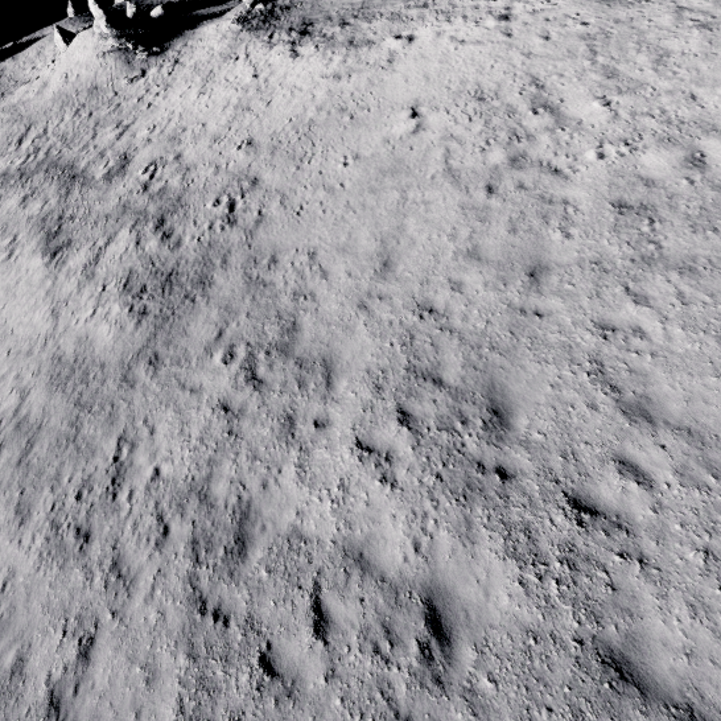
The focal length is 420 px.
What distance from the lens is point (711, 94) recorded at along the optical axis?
485 inches

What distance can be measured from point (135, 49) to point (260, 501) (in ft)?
148

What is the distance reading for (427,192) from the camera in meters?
14.0

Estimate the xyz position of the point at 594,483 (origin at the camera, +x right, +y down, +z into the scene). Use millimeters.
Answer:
(4036, 2125, 7373)

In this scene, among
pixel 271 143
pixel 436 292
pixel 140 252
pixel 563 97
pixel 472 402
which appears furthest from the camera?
pixel 271 143

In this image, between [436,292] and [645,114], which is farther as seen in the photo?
[645,114]

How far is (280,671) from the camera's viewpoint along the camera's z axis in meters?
6.85

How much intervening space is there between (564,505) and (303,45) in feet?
100

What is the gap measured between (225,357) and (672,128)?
1433 cm

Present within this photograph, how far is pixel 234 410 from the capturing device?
35.2 feet

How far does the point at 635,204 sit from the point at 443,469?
28.8 ft

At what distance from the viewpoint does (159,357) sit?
12.9 meters

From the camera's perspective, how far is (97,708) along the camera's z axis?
724cm

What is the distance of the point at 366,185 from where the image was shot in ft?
50.0

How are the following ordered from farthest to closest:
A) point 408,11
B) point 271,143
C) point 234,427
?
point 408,11
point 271,143
point 234,427

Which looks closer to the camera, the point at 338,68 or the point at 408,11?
the point at 338,68

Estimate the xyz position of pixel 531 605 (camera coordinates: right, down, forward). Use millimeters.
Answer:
(2610, 3742, 6541)

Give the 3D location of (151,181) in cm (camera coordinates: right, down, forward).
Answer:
(-1051, -899, 2095)

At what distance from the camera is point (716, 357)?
8.17m

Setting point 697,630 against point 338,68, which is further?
point 338,68

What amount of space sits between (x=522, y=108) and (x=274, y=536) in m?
16.0

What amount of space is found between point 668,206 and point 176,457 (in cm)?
1378

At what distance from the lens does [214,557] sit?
8446 mm
